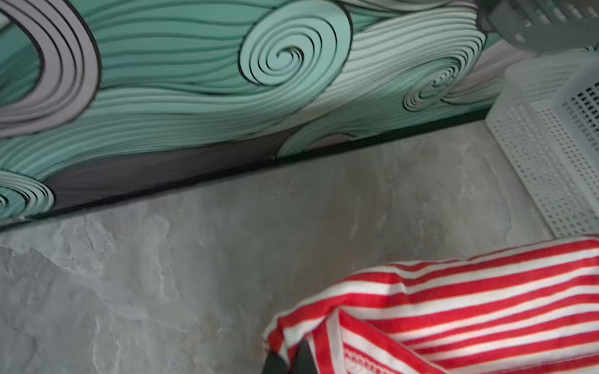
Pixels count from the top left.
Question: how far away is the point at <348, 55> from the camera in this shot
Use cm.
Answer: 35.1 centimetres

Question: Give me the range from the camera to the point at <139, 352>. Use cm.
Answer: 34.8 centimetres

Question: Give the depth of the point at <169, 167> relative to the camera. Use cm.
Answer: 40.2 centimetres

